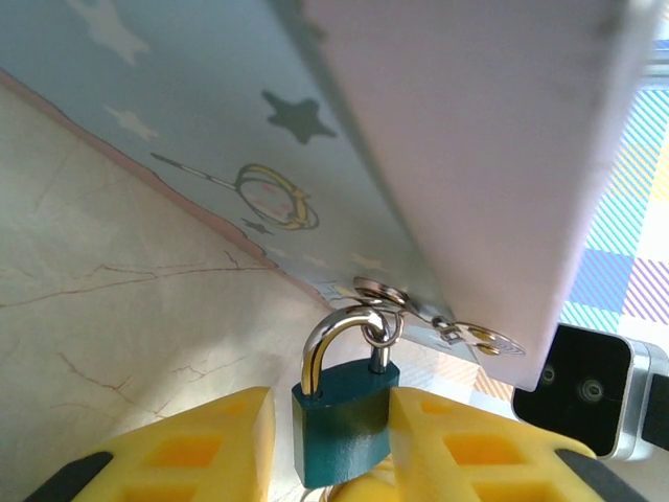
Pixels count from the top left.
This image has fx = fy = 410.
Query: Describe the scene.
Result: Yellow gripper fingers are positioned around a teal padlock by a metal clasp on a pale box decorated with stars. The box rests on a cream, marble-patterned surface. A black and silver device and a colorful checked pattern are visible on the right.
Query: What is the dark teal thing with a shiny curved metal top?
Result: It is a padlock with a metal shackle.
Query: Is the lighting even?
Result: No, the right side is very bright while parts of the left are in softer shadow.
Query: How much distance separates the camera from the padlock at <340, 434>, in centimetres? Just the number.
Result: 9.1
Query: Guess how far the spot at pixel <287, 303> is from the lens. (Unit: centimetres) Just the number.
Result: 13.4
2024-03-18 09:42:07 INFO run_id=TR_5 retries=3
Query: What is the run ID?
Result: TR_5
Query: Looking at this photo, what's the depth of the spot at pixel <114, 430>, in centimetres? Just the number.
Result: 8.7
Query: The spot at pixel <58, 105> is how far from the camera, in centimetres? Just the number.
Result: 6.2
